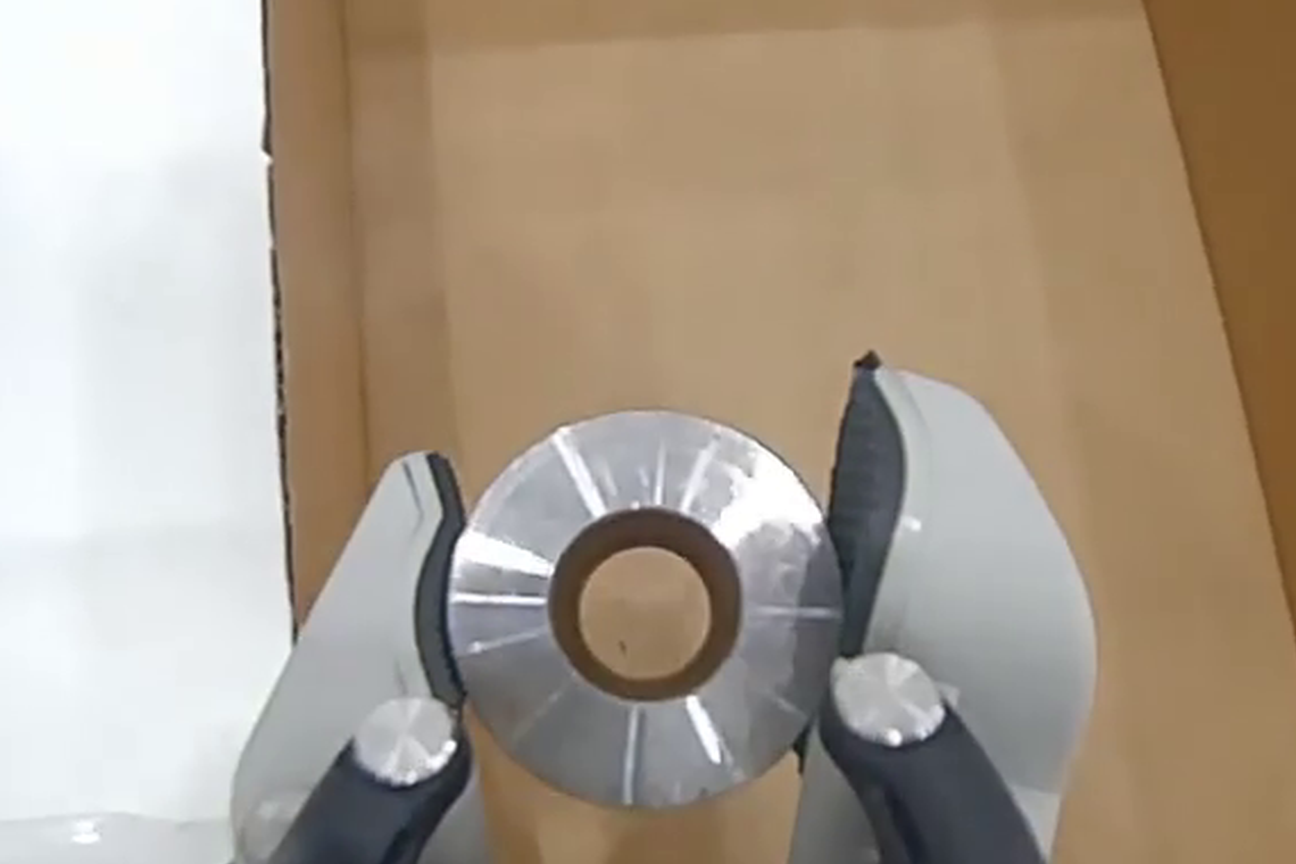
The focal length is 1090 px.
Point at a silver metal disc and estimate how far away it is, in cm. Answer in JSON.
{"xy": [726, 703], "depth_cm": 11.0}
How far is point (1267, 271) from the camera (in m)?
0.24
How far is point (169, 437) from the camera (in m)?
0.23
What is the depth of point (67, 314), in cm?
23.5
